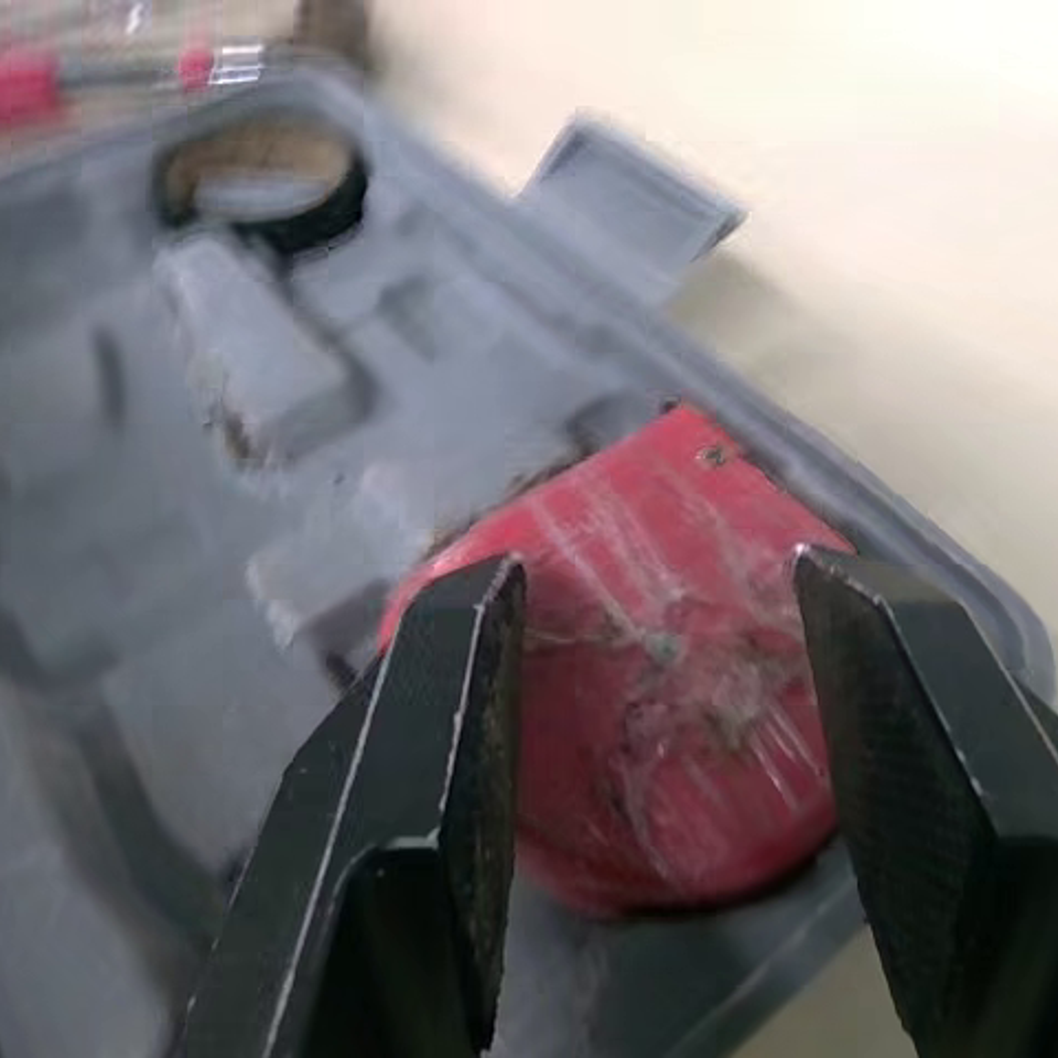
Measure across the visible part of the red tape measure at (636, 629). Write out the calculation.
True size: about 5.5 cm
Opposite edges: (542, 483), (792, 869)
Size in pixels = sqrt((792 - 542)^2 + (869 - 483)^2) = 460 px
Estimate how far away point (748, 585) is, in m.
0.10
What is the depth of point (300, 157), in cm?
19.0
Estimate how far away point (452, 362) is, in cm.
15.5
